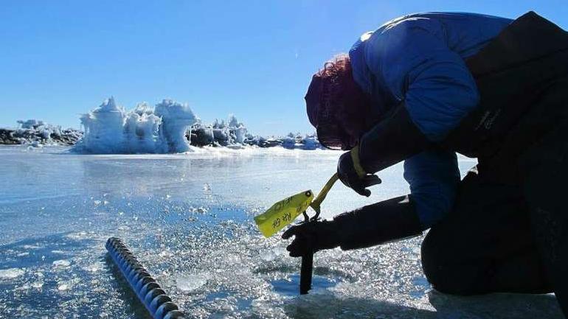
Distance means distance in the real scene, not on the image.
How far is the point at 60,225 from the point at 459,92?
2.42 meters

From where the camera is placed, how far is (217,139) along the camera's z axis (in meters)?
30.7

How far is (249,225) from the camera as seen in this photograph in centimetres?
280

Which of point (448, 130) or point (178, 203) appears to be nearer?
point (448, 130)

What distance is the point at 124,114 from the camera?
19.9 m

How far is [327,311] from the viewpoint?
1437 mm

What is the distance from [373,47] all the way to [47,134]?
115 feet

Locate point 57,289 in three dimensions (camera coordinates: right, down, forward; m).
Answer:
(-0.79, 0.45, 1.61)

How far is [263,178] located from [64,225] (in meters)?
3.91

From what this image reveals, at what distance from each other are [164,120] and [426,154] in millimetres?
20669

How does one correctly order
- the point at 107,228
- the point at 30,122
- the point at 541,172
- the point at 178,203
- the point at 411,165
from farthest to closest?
the point at 30,122 > the point at 178,203 > the point at 107,228 > the point at 411,165 > the point at 541,172

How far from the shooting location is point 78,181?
551cm

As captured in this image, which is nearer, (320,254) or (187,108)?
(320,254)

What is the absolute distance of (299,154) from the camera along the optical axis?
62.5 ft

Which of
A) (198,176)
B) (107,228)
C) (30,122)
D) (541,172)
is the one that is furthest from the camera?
(30,122)

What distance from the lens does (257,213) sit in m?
3.29

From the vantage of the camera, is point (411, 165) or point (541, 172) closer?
point (541, 172)

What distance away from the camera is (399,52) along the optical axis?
1.40 meters

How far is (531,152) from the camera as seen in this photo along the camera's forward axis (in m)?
1.34

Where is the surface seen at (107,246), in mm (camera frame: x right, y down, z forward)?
(-812, 400, 2119)

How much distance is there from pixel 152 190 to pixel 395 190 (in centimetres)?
245

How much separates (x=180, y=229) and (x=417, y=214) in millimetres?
1489

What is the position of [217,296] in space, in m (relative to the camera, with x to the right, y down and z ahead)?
(-0.22, 0.46, 1.56)
